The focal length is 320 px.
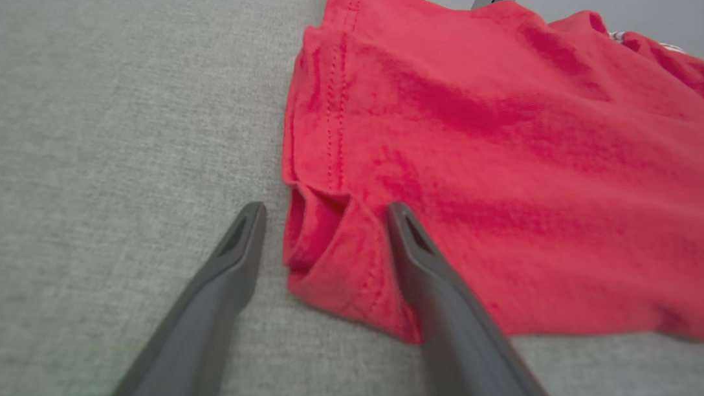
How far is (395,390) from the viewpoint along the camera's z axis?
74 mm

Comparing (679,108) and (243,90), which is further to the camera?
(679,108)

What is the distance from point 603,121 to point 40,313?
0.189m

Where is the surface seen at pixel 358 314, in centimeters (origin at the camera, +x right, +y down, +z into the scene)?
(0.2, 3.0, 8.1)

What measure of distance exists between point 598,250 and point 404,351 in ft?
0.251

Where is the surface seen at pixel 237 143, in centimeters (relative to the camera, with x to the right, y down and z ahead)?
(-3.9, -1.8, 10.6)

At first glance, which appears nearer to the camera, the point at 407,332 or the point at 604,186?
the point at 407,332

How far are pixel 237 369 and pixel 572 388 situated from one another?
8.4cm

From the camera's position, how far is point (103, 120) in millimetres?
100

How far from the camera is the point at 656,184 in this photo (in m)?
0.126

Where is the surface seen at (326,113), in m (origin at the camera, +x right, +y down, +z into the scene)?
(-0.010, -0.031, 0.116)

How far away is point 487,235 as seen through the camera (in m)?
0.104

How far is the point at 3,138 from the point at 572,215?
18.5 centimetres

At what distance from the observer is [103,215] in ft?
0.268

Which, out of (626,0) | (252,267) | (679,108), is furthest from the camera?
(626,0)

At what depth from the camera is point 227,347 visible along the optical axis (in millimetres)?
70

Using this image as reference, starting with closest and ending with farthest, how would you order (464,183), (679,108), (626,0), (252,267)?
1. (252,267)
2. (464,183)
3. (679,108)
4. (626,0)

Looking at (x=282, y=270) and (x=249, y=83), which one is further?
(x=249, y=83)

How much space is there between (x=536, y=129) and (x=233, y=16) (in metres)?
0.154

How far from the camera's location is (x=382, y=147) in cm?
11.4

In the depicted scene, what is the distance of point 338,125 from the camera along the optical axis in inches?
4.53

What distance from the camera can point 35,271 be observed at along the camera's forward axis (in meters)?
0.070
